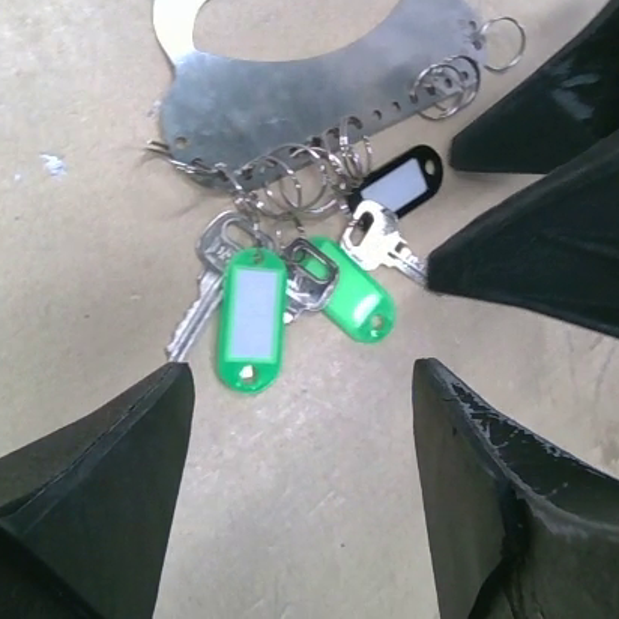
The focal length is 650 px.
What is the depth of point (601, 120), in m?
0.240
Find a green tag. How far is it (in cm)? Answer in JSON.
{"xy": [361, 310], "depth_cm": 23.6}
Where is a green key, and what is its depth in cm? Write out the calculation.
Location: (254, 284)
Edge pixels: (246, 391), (258, 248)
Apparent size = √((258 − 246)² + (391 − 248)²) = 144 px
Actual size ≈ 4.8 cm
Distance = focal length × actual size ÷ apparent size = 650 × 4.8 ÷ 144 = 21.7 cm
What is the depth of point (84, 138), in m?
0.197
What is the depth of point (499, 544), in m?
0.074
